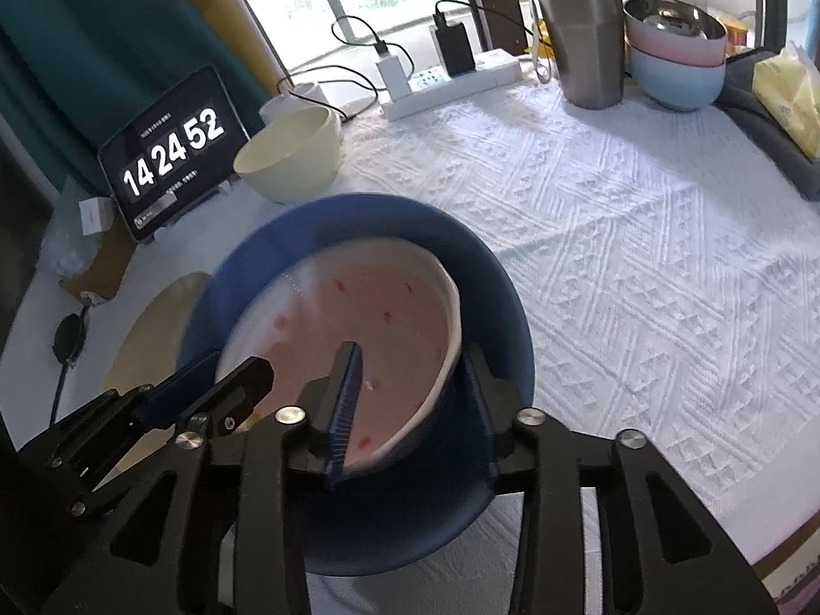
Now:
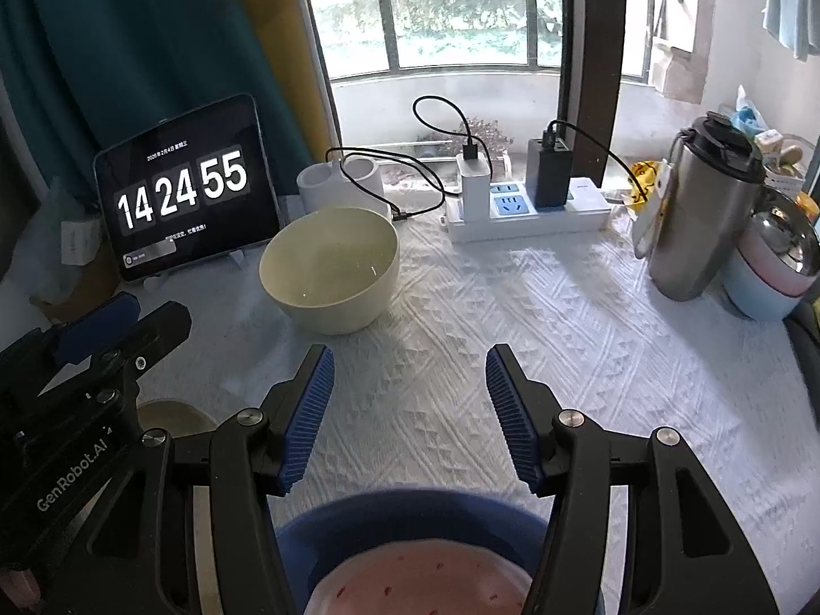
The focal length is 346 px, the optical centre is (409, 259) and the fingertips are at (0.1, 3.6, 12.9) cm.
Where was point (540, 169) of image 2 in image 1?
[440, 44]
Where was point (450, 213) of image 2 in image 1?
[383, 102]
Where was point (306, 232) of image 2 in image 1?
[268, 139]
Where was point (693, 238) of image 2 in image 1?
[580, 44]
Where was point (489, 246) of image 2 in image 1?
[418, 115]
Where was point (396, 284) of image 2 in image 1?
[341, 154]
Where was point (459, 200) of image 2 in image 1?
[387, 90]
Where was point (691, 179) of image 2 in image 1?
out of view
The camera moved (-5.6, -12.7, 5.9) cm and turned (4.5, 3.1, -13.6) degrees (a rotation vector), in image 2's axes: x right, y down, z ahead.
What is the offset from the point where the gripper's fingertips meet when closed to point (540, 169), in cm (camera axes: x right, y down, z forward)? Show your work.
In image 1: (440, 44)
Lens distortion: too large to triangulate
Estimated depth ≈ 31.6 cm
Right of the camera ≈ 13.0 cm
Down from the camera ≈ -8.9 cm
From the fingertips = (right, down, depth) - fingertips = (13.0, -8.9, 31.6) - (0.1, 3.6, 12.9) = (12.9, -12.5, 18.7) cm
Between the fingers? no
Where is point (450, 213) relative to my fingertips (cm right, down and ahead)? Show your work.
In image 1: (383, 102)
Lens distortion: too large to triangulate
Estimated depth ≈ 36.0 cm
Right of the camera = (x - centre x) × depth / focal length = (450 - 409) × 36.0 / 346 = 4.3 cm
Down from the camera = (y - centre y) × depth / focal length = (213 - 259) × 36.0 / 346 = -4.8 cm
From the fingertips = (right, down, depth) - fingertips = (4.3, -4.8, 36.0) - (0.1, 3.6, 12.9) = (4.2, -8.4, 23.1) cm
Between the fingers? no
